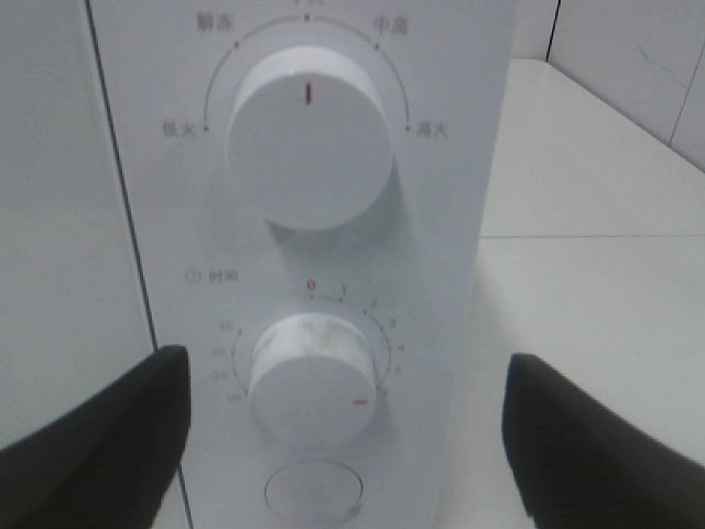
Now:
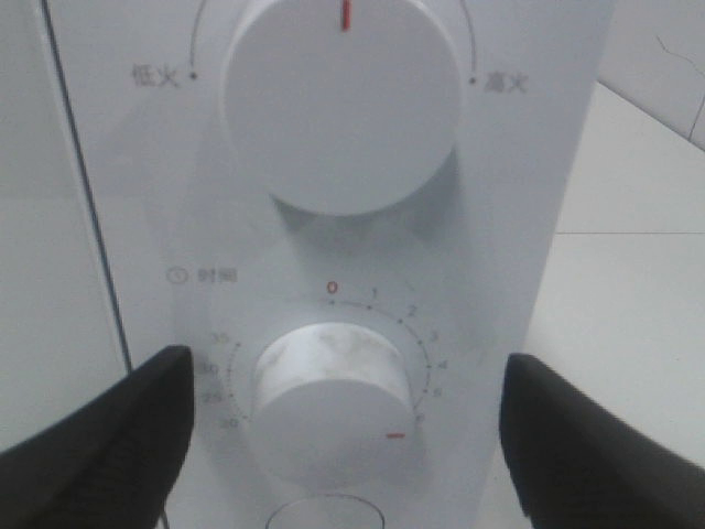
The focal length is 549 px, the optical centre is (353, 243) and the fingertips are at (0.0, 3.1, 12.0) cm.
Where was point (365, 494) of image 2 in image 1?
[344, 459]
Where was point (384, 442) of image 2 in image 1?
[352, 408]
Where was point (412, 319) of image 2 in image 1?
[374, 309]
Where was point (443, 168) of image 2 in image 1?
[382, 195]
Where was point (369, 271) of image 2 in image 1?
[340, 272]
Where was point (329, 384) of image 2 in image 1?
[308, 360]
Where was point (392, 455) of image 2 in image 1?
[360, 420]
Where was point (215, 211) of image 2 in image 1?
[222, 227]
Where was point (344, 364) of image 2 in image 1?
[319, 344]
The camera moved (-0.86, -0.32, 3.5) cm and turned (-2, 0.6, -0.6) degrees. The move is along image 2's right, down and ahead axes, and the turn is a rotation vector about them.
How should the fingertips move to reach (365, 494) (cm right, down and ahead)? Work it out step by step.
Same point in image 1: (344, 459)
Lens distortion: small
Corrected for the turn = (344, 459) rotated by (2, -0.6, 0.6) degrees = (336, 437)
Disparity in y = 437 − 494 = -57 px
Pixels from centre = 437 − 243 = 194 px
Depth = (focal length × move down − pixels from centre × move ahead) ÷ disparity = (549 × (-0.32) − 194 × 3.5) ÷ (-57) = (-175.68 − 679) ÷ (-57) = -854.68 ÷ (-57) = 15.0 cm
Right of the camera = (x − centre x) × depth ÷ focal length = (365 − 353) × 15.0 ÷ 549 = 0.3 cm
Down from the camera = (y − centre y) × depth ÷ focal length = (494 − 243) × 15.0 ÷ 549 = 6.9 cm
Offset = (right, down, depth) − fingertips = (0.3, 6.9, 15.0) − (0.0, 3.1, 12.0) = (0.3, 3.8, 3.0) cm
Between the fingers? no
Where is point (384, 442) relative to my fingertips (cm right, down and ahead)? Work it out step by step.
Same point in image 1: (352, 408)
Lens distortion: small
Corrected for the turn = (352, 408) rotated by (2, -0.6, 0.6) degrees = (345, 387)
Disparity in y = 387 − 442 = -55 px
Pixels from centre = 387 − 243 = 144 px
Depth = (focal length × move down − pixels from centre × move ahead) ÷ disparity = (549 × (-0.32) − 144 × 3.5) ÷ (-55) = (-175.68 − 504) ÷ (-55) = -679.68 ÷ (-55) = 12.4 cm
Right of the camera = (x − centre x) × depth ÷ focal length = (384 − 353) × 12.4 ÷ 549 = 0.7 cm
Down from the camera = (y − centre y) × depth ÷ focal length = (442 − 243) × 12.4 ÷ 549 = 4.5 cm
Offset = (right, down, depth) − fingertips = (0.7, 4.5, 12.4) − (0.0, 3.1, 12.0) = (0.7, 1.4, 0.4) cm
Between the fingers? maybe
